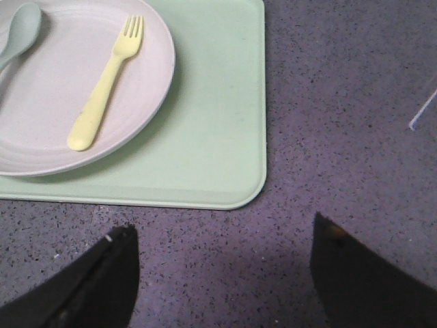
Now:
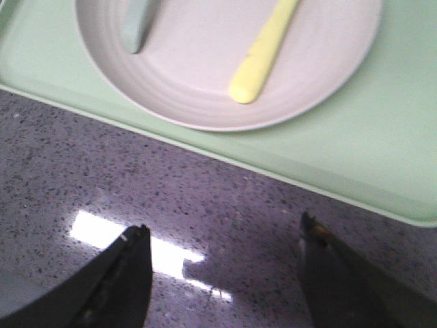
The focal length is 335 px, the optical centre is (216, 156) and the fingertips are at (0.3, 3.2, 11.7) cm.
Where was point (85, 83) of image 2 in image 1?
out of view
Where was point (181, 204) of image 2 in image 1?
[32, 252]
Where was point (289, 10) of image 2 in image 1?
[113, 74]
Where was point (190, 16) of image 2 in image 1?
[31, 93]
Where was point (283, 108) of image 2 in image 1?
[111, 145]
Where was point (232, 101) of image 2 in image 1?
[72, 151]
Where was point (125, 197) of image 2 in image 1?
out of view
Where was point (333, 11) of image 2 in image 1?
[149, 72]
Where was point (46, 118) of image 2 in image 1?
out of view
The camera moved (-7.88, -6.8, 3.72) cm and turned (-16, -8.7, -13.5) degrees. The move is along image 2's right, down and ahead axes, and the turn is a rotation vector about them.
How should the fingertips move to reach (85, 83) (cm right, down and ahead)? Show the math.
In image 1: out of view, so can't triangulate
Depth by eye ≈ 27.2 cm
Right of the camera = (x - centre x) · depth / focal length = (85 - 216) · 27.2 / 335 = -10.6 cm
Down from the camera = (y - centre y) · depth / focal length = (83 - 156) · 27.2 / 335 = -5.9 cm
From the fingertips = (right, down, depth) - fingertips = (-10.6, -5.9, 27.2) - (0.3, 3.2, 11.7) = (-10.9, -9.1, 15.5) cm
Between the fingers? no
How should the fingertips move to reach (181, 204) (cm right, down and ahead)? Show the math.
In image 1: (32, 252)
Lens distortion: small
Without the rotation = (32, 252) rotated by (16, 8.7, 13.5) degrees = (92, 118)
Parallax in x = 92 - 181 = -89 px
Pixels from centre = 92 - 216 = -124 px
Depth = (focal length · move right - pixels from centre · move ahead) / parallax = (335 · (-7.88) - (-124) · 3.72) / (-89) = (-2639.8 - (-461.28)) / (-89) = -2178.52 / (-89) = 24.5 cm
Right of the camera = (x - centre x) · depth / focal length = (181 - 216) · 24.5 / 335 = -2.6 cm
Down from the camera = (y - centre y) · depth / focal length = (204 - 156) · 24.5 / 335 = 3.5 cm
From the fingertips = (right, down, depth) - fingertips = (-2.6, 3.5, 24.5) - (0.3, 3.2, 11.7) = (-2.9, 0.3, 12.8) cm
Between the fingers? no
